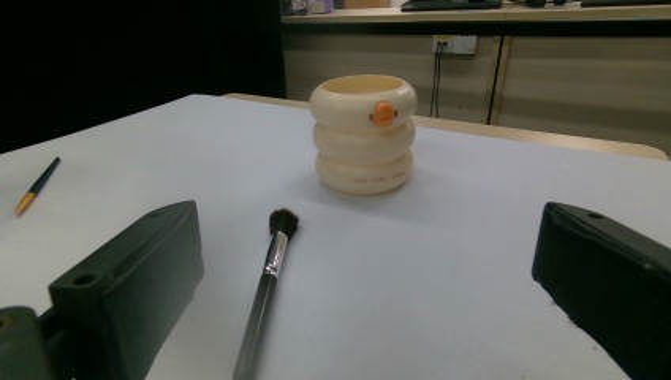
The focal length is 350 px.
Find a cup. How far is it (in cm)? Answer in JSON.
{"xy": [364, 133], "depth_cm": 31.1}
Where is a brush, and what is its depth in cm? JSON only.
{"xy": [265, 288], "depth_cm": 23.2}
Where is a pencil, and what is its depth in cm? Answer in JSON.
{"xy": [37, 187], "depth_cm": 39.0}
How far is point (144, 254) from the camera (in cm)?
6.6
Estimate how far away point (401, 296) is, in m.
0.23
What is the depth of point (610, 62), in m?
1.23
